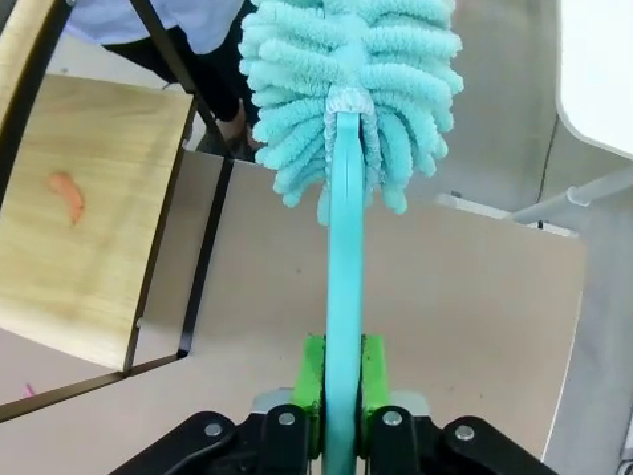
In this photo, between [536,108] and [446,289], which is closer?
[446,289]

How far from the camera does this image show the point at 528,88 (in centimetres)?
142.7

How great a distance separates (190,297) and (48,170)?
19.6 centimetres

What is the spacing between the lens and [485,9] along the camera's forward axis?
1.47 metres

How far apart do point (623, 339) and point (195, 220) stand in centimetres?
142.9

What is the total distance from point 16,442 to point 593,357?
4.882 feet

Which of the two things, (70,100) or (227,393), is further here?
(227,393)

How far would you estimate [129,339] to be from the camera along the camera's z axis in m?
0.30

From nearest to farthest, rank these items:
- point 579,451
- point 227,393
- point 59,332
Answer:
1. point 59,332
2. point 227,393
3. point 579,451

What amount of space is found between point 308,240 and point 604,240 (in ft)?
4.17

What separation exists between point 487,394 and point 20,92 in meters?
0.47

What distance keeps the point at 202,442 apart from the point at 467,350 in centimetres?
41.1

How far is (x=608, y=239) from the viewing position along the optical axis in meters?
1.34

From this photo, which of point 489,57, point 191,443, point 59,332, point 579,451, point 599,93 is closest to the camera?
point 191,443

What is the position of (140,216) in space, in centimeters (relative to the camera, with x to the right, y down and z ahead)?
(-11.9, -1.3, 30.8)

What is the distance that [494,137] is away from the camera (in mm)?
1399

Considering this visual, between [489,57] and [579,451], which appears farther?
[489,57]

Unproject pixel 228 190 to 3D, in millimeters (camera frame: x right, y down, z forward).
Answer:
(-88, -47, 475)

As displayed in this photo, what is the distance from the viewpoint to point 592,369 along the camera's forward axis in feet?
4.23

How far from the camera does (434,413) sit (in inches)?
17.71

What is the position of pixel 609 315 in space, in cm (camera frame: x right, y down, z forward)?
(93.1, 25.3, 131.1)

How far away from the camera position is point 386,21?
0.13 meters

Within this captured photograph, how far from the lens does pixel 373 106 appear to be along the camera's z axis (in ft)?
0.42
